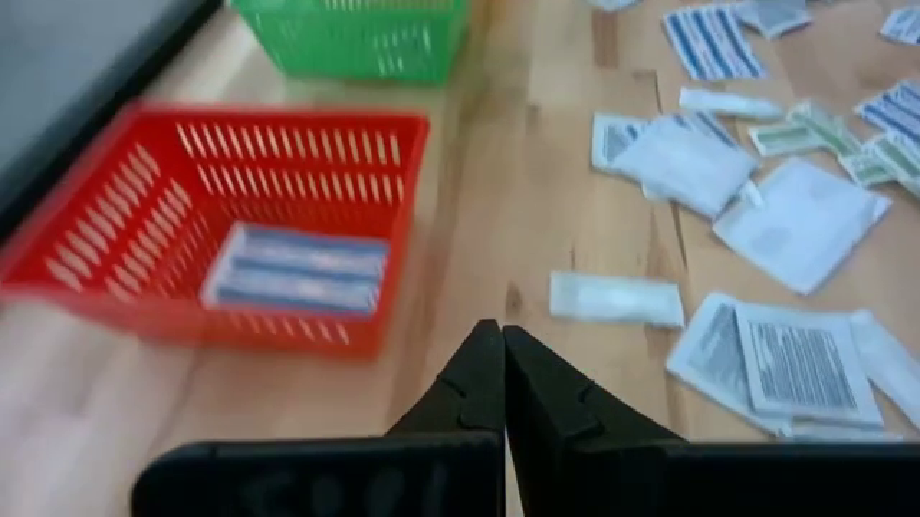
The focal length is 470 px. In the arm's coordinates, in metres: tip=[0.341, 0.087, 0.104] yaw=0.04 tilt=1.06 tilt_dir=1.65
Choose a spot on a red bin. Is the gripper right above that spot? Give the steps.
Red bin: at (86, 216)
Spot straight below the gripper: (508, 466)
Gap right in the picture ~ -0.181 m
Gap up in the picture ~ 0.090 m
Picture right, in the arm's axes = (cos(yaw), sin(yaw)) = (cos(0.04), sin(0.04)) = (0.999, 0.040)
Picture up, in the arm's axes = (-sin(yaw), cos(yaw)) = (-0.040, 0.999)
Move = gap right * picture right + gap up * picture up = -0.181 * (0.999, 0.040) + 0.090 * (-0.040, 0.999) = (-0.184, 0.083) m
New position = tip + move = (0.341, 0.087) + (-0.184, 0.083) = (0.157, 0.170) m
Length of the move = sqrt((-0.184)**2 + 0.083**2) = 0.202 m
Lined up (within 0.02 m)? 0.202 >= 0.02, so no
